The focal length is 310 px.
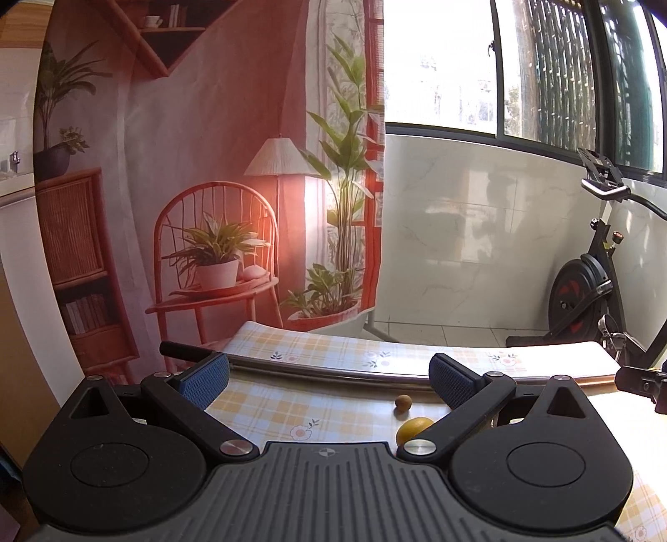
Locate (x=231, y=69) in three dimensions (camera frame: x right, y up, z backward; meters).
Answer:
(-0.286, 0.629, -0.738)

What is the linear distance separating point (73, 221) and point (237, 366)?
60.4 cm

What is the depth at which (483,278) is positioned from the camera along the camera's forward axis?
1516 mm

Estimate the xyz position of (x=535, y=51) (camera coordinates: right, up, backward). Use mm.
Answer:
(1202, 1334, -1122)

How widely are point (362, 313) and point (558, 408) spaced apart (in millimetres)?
1334

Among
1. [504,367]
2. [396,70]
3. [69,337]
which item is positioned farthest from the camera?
[396,70]

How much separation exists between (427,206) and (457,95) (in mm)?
640

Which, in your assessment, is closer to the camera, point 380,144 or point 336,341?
point 336,341

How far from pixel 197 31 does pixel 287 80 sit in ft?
1.123

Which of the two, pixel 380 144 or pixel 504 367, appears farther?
pixel 380 144

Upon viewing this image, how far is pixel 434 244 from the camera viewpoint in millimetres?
1489

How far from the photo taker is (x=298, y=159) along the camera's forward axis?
97.7 cm

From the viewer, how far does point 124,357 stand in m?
0.809

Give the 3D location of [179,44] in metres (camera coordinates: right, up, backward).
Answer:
(-0.420, 0.670, -0.613)

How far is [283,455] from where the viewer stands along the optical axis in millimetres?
58

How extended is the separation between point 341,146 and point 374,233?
0.395 metres

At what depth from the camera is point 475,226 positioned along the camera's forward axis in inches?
56.13

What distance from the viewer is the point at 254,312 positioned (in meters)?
1.057

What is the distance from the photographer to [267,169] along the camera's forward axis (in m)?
0.924

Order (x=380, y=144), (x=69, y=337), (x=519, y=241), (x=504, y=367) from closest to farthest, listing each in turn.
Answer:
(x=504, y=367) < (x=69, y=337) < (x=380, y=144) < (x=519, y=241)

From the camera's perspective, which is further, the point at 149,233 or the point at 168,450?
the point at 149,233

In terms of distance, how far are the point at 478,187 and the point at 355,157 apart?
0.674 m

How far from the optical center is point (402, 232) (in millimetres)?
1487
